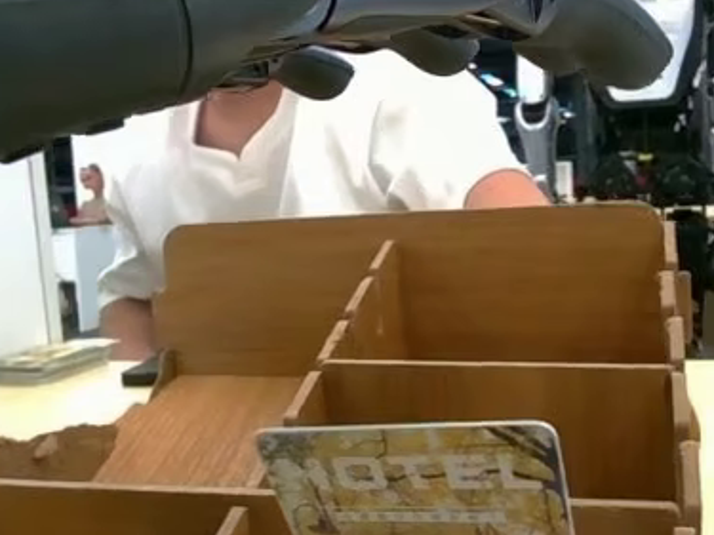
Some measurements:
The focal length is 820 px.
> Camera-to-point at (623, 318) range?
The camera sees the point at (623, 318) at a depth of 277 mm.
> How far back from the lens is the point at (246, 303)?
The distance from the camera to the point at (246, 303) comes out to 324 mm.
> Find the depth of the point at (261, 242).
The point at (261, 242) sits 318 mm from the camera.
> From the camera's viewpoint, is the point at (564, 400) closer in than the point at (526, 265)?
Yes
